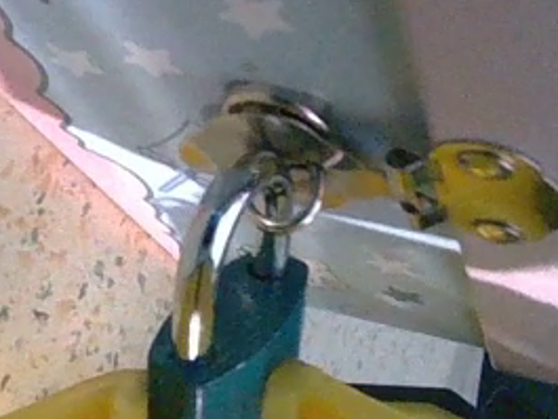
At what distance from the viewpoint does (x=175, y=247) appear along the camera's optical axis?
0.500ft

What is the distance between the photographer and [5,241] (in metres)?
0.113

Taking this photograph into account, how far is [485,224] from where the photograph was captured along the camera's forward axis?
9.2cm

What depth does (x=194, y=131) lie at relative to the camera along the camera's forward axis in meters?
0.094

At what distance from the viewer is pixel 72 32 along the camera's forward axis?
83 mm

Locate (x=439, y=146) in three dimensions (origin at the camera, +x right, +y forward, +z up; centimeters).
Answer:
(1.5, 7.9, 0.6)

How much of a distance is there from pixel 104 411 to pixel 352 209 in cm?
4.2

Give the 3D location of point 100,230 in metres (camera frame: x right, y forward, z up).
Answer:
(-0.030, 0.135, -0.003)

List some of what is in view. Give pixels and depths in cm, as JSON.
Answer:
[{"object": "metal clasp", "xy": [279, 129], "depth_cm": 8.3}, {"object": "padlock", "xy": [222, 388], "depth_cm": 8.6}]

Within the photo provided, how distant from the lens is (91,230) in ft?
0.436

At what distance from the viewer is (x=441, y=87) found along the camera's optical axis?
0.228 ft

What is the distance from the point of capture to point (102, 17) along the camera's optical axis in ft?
0.256

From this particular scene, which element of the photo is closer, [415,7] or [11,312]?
[415,7]

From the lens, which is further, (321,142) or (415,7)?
(321,142)

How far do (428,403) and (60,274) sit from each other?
7.7 centimetres

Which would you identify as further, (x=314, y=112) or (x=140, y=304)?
(x=140, y=304)

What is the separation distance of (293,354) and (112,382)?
2.1 cm

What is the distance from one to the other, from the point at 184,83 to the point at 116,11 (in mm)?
12
